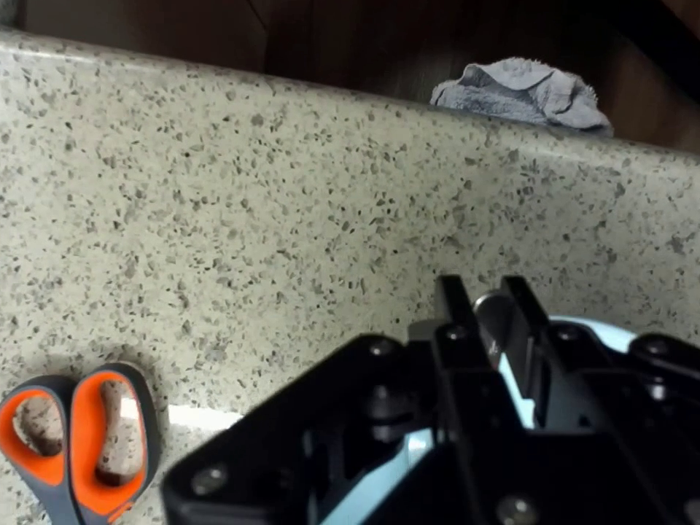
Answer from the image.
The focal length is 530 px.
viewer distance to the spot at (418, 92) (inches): 42.4
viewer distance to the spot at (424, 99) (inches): 42.4
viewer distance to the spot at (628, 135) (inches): 42.0
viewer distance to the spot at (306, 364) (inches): 10.6
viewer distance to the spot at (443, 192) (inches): 10.1
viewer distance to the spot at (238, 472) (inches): 3.4
